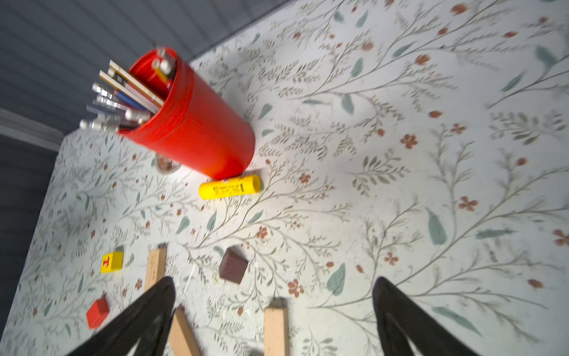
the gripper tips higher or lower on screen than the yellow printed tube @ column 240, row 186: lower
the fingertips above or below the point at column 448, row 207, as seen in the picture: below
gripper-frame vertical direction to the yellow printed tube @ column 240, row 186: down
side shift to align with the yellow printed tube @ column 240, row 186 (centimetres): left 4.6
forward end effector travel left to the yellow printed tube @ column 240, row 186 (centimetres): 18.2
